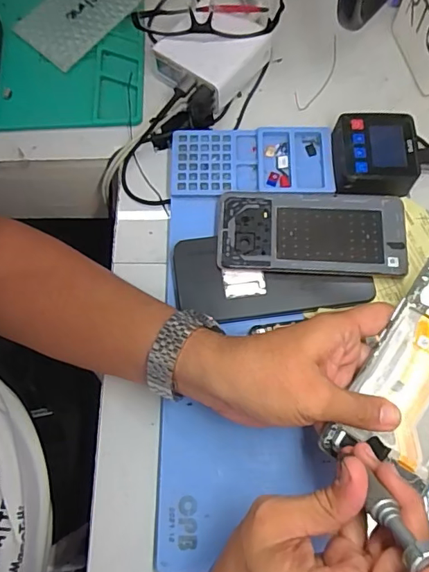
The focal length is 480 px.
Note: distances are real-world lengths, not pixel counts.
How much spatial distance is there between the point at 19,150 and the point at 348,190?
32.4cm

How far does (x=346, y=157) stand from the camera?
424 millimetres

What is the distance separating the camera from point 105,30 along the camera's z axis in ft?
1.717

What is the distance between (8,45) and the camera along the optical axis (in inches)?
20.94

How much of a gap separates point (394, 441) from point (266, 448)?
0.096 m

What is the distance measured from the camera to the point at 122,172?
1.556ft

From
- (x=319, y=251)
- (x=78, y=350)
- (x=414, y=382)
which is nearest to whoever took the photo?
(x=414, y=382)

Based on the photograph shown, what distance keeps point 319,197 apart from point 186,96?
0.540ft

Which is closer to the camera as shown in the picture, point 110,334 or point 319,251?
point 110,334

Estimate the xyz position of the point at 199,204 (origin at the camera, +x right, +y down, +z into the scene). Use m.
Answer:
(-0.015, -0.075, 0.446)

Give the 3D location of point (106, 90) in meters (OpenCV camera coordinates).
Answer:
(-0.114, -0.205, 0.507)

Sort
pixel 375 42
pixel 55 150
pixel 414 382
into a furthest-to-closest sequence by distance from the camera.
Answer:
pixel 375 42
pixel 55 150
pixel 414 382

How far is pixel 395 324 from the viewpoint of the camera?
0.329 meters

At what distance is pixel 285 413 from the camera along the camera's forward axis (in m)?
0.291

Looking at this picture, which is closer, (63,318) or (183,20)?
(63,318)

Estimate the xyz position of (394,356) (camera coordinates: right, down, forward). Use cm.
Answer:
(12.3, 4.9, 32.9)

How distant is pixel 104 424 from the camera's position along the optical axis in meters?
0.382

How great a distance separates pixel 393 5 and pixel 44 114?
1.313 feet

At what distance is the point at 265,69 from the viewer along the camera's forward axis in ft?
1.658

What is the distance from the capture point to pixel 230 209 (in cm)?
42.4

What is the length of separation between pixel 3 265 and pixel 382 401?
0.982ft

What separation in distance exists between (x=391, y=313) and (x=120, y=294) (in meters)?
0.196
